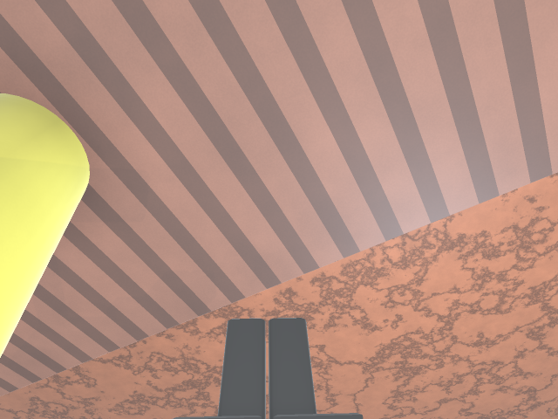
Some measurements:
Input: How far across, left or right, is the spot at pixel (129, 216) from the jaws? Don't use digits.
Output: left: seven centimetres
Input: fingertips to the spot at pixel (107, 150), forward component along the tool axis only? Don't use digits.
Output: nine centimetres
Input: How deep is the spot at pixel (129, 216) relative to the fingertips, in the gripper's pointing direction? Don't use digits.
Output: nine centimetres
